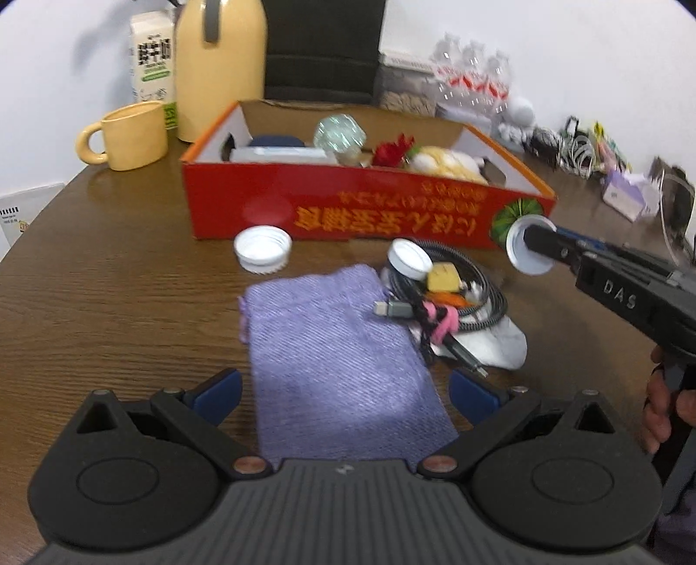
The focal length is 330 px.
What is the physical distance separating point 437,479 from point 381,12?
61.1 cm

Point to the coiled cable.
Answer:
[470, 287]

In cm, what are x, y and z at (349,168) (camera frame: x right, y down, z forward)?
(0.2, -8.6, 21.8)

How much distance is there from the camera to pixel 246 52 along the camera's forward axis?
1.123 ft

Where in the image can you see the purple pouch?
[339,361]

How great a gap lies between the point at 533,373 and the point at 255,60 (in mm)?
495

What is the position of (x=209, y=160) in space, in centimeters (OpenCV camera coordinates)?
(-11.8, -11.2, 24.7)

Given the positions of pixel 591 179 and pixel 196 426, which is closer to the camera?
pixel 196 426

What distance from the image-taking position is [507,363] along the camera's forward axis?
19.1 centimetres

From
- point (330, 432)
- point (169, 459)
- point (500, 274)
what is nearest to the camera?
point (169, 459)

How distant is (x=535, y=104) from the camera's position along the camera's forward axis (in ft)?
2.027

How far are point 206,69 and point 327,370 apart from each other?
415 millimetres

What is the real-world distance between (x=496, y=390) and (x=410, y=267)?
0.113 metres

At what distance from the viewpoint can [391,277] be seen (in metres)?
0.209

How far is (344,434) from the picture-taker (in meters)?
0.149

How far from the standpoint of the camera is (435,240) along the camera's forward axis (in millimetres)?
277

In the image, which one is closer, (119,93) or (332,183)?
(332,183)

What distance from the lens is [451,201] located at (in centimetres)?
24.7

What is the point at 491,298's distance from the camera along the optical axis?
222mm
